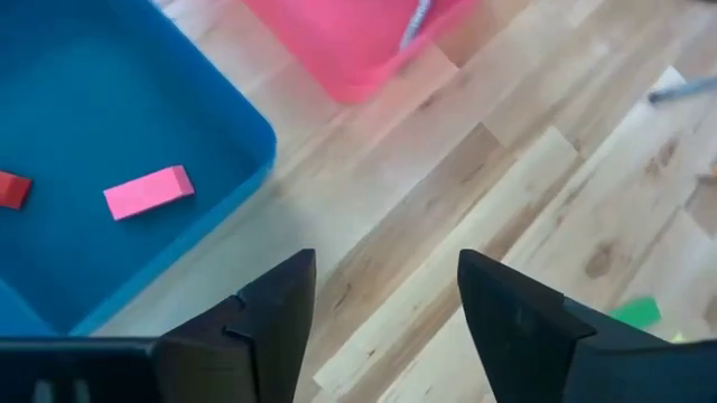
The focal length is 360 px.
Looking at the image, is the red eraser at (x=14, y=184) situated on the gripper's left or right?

left

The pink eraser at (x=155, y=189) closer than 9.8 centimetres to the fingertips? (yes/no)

no

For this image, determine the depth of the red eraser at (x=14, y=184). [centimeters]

22.2 centimetres

